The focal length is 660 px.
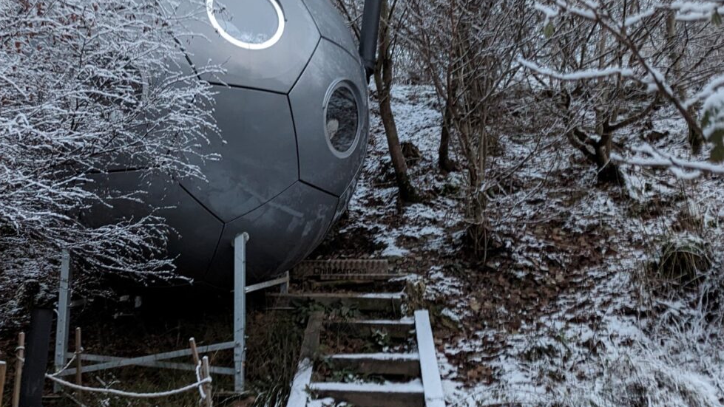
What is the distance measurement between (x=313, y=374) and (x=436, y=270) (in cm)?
218

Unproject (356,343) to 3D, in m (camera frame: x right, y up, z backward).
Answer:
(-0.06, -1.17, -5.54)

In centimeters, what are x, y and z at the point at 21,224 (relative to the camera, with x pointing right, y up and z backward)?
(-215, -14, -396)

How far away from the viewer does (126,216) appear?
4646mm

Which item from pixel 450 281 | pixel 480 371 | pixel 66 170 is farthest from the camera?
pixel 450 281

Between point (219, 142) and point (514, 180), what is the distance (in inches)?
184

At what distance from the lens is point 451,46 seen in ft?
22.2

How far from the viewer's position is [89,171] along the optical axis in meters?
4.53

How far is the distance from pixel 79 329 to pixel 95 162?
149cm

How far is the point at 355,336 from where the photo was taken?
18.5ft

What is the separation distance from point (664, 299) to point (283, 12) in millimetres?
3624

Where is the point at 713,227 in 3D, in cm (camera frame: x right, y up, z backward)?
(298, -20, -601)

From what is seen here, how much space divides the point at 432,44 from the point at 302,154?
3.00 metres

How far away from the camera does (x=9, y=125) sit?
9.97 ft

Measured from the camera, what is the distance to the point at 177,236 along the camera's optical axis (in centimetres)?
469

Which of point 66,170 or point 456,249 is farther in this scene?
point 456,249

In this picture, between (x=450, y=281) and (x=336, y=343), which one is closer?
(x=336, y=343)

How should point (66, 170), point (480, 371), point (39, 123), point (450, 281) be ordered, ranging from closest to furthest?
point (39, 123) < point (66, 170) < point (480, 371) < point (450, 281)

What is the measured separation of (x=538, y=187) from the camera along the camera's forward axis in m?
7.80

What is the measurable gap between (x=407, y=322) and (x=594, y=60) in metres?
3.98

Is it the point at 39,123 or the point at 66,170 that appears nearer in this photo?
the point at 39,123

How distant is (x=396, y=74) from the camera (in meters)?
13.2

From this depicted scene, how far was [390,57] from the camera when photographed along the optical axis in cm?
847
